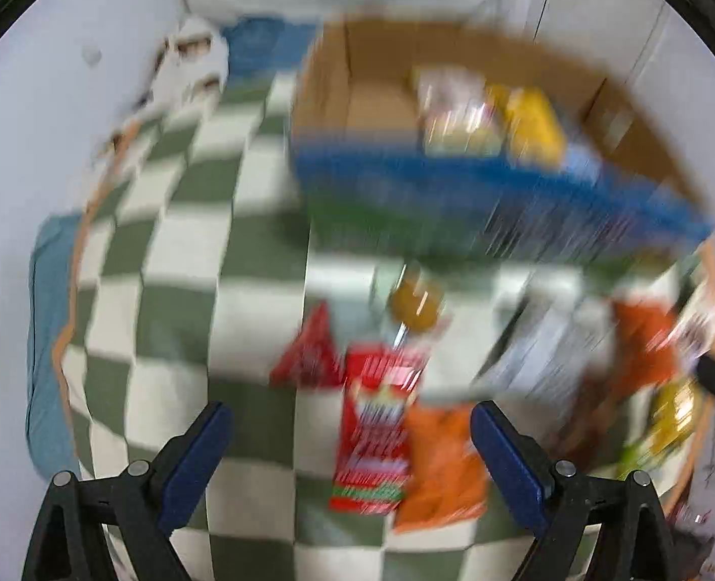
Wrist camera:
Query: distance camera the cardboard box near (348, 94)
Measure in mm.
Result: It's 274 millimeters away.
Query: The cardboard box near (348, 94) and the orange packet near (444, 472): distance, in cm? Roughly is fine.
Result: My estimate is 35 centimeters.
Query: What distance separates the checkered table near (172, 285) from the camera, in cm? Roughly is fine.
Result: About 22 centimeters.
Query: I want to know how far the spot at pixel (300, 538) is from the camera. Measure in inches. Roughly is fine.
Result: Around 7 inches.
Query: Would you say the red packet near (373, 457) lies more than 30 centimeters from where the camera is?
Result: no
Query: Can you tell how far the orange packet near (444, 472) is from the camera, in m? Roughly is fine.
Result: Maybe 0.18 meters.
